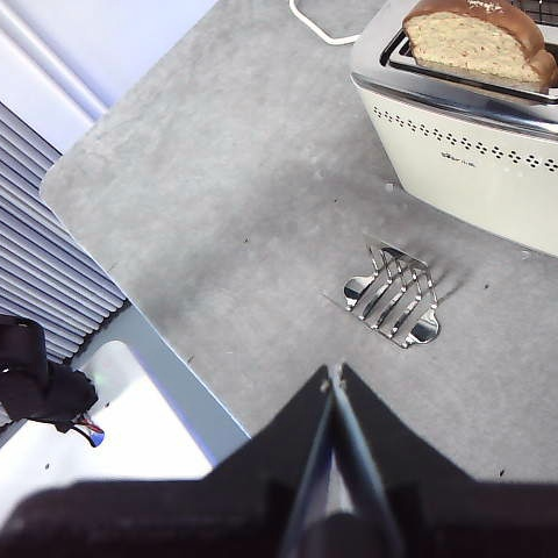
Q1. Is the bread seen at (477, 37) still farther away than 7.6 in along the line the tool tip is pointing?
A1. yep

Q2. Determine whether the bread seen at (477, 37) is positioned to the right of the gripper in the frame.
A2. yep

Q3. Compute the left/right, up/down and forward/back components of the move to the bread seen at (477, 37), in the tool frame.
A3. 3.6 in to the right; 3.7 in up; 10.6 in forward

